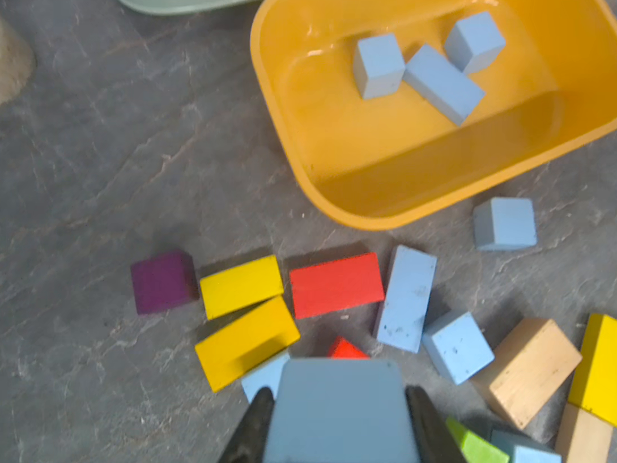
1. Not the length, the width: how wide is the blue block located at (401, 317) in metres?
I'd estimate 0.029 m.
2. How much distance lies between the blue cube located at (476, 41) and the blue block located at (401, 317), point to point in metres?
approx 0.197 m
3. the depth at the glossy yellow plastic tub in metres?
0.288 m from the camera.
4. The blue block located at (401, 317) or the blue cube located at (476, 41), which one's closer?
The closer one is the blue block.
